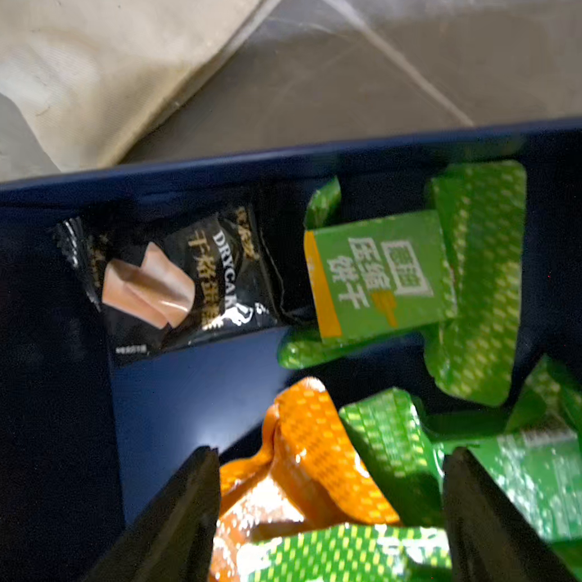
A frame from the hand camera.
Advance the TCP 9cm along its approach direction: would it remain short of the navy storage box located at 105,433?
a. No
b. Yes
a
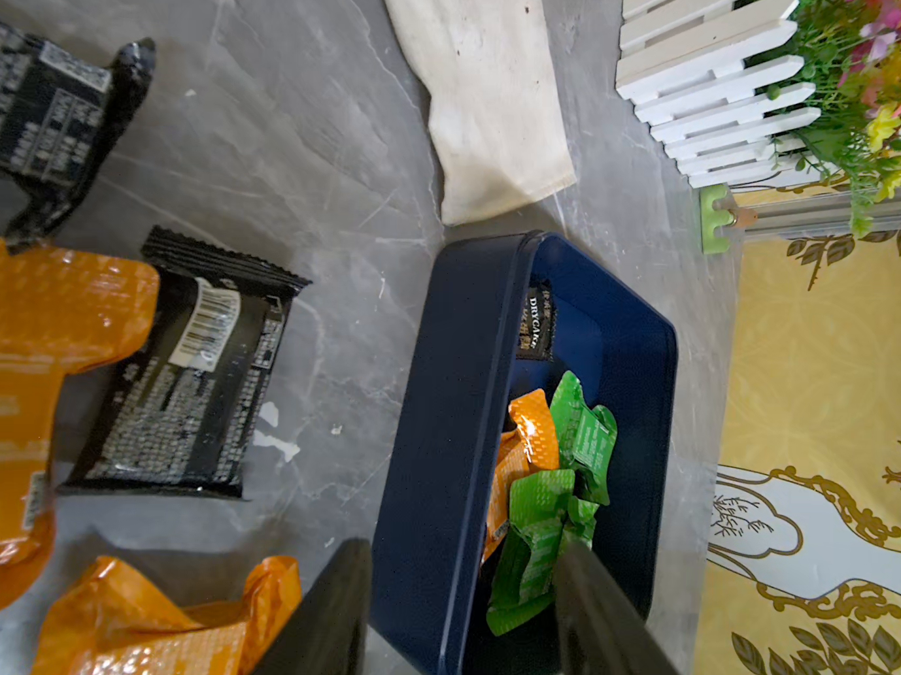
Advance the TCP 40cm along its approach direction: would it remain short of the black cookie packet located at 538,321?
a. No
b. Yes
a
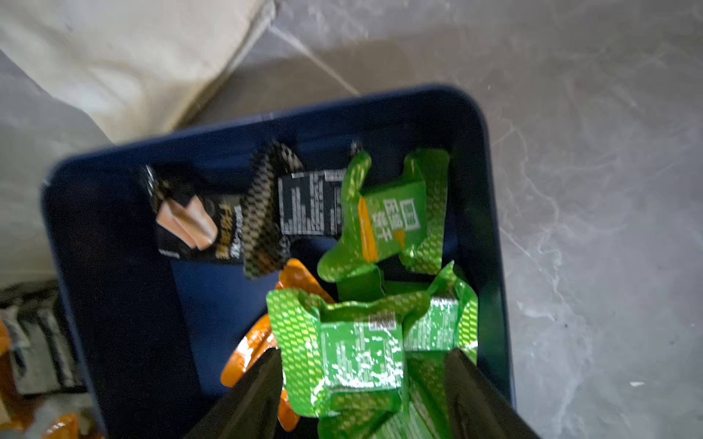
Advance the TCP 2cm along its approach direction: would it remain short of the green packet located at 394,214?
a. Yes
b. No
a
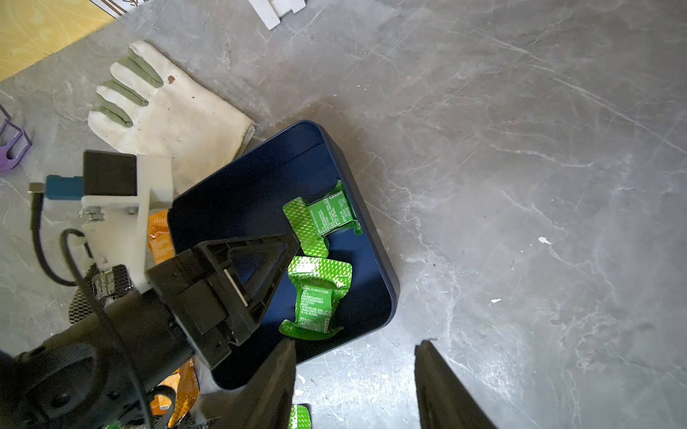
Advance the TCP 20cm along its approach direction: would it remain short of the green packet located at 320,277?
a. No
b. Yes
a
